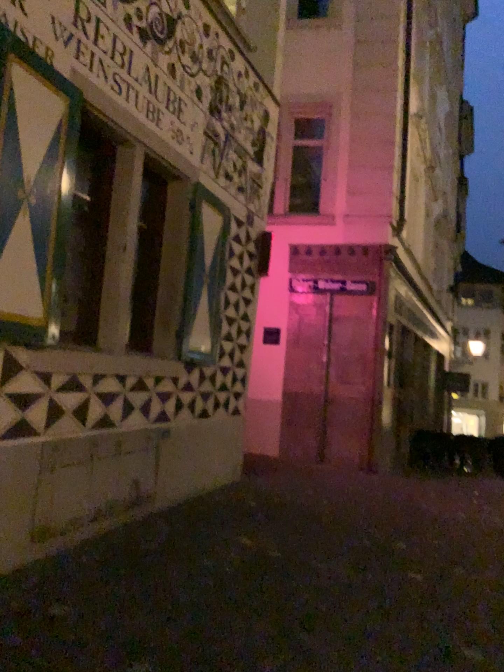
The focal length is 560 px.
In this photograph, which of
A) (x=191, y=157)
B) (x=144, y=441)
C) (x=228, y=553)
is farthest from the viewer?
(x=191, y=157)

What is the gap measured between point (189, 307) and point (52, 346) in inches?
69.3

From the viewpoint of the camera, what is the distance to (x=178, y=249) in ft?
16.1

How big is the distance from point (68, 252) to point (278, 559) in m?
2.42

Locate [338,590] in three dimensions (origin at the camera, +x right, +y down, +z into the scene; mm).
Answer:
(527, 1574, 3383)

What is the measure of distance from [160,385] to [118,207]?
1.49m

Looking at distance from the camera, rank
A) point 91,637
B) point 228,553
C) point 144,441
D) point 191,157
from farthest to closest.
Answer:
point 191,157
point 144,441
point 228,553
point 91,637

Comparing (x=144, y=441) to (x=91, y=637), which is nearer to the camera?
(x=91, y=637)

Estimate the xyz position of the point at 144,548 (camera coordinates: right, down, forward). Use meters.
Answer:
(-0.71, 1.46, 3.75)

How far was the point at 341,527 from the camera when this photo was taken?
484cm

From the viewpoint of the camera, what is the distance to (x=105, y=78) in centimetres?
380

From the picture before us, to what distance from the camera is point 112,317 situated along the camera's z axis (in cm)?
417

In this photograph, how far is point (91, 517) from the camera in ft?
12.6

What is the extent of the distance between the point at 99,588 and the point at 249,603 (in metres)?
0.82

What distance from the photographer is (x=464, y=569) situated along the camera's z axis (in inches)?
151

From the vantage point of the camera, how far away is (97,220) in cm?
415

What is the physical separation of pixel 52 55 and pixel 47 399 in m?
2.04

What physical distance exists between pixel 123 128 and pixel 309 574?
3257 mm

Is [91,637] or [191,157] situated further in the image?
[191,157]

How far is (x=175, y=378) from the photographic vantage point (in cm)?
497

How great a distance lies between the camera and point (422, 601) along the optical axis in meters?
3.31

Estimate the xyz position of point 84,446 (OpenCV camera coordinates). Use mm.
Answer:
(-1123, 791, 3785)

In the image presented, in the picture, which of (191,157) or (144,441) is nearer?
(144,441)
